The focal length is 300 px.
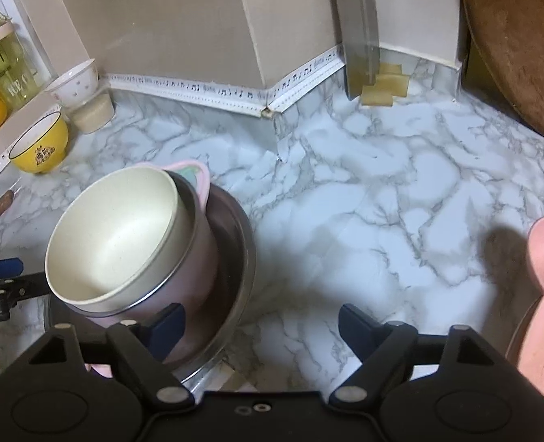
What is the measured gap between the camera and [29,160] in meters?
0.388

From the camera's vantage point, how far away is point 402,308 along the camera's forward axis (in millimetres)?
208

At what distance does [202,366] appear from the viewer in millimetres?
162

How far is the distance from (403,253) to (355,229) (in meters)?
0.048

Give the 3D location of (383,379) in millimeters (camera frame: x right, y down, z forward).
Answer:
(27, 37, 61)

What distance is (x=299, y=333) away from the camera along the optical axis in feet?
0.692

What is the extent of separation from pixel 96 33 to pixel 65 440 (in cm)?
60.3

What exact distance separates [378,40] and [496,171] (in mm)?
252

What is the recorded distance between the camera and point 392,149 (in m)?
0.317

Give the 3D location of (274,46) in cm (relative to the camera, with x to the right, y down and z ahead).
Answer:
(0.3, -17.7, 27.0)

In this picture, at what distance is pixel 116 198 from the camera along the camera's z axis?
0.218 m

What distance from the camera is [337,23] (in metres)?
0.326

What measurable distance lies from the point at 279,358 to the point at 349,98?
1.122ft

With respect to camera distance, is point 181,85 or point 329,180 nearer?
point 329,180

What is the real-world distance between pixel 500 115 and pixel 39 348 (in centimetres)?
52.9

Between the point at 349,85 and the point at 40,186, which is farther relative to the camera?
the point at 40,186

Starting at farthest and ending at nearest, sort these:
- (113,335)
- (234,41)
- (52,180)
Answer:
(52,180) > (234,41) > (113,335)

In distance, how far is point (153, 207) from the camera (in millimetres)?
222

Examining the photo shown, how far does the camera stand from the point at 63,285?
0.165m

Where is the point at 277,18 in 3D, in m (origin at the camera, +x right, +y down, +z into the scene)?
(0.007, -0.203, 0.253)

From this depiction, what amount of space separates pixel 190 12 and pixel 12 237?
1.405 feet

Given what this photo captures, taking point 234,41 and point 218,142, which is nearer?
point 234,41

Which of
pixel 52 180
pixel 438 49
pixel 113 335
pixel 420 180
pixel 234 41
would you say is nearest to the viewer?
pixel 113 335
